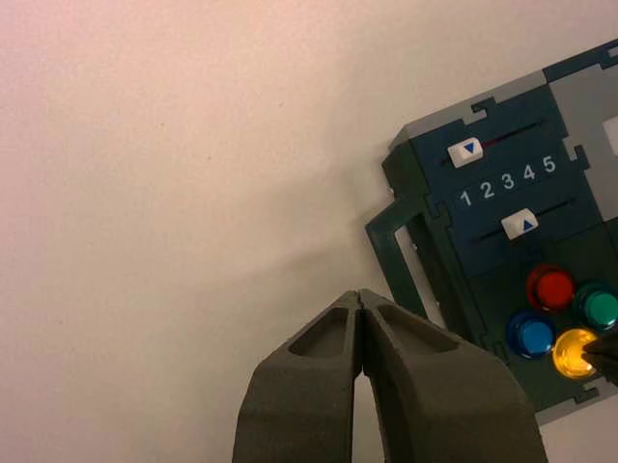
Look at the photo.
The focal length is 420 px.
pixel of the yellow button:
(572, 352)
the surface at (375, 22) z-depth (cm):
36
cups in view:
no
